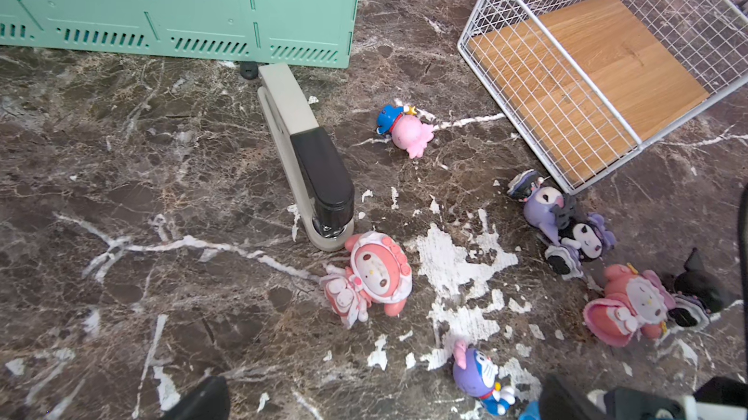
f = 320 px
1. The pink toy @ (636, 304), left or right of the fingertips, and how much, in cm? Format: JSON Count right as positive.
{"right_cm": 20.1}
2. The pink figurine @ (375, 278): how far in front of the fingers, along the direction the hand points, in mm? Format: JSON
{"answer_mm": 110}
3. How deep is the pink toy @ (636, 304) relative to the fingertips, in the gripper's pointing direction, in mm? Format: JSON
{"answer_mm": 135}
